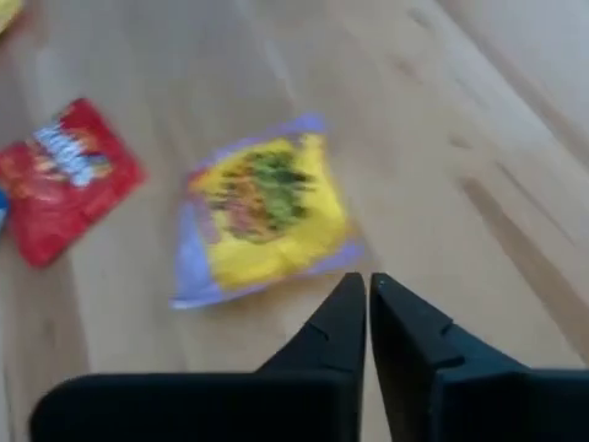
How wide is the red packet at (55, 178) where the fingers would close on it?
6.8 centimeters

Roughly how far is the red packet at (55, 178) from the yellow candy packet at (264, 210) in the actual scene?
12.7 centimeters

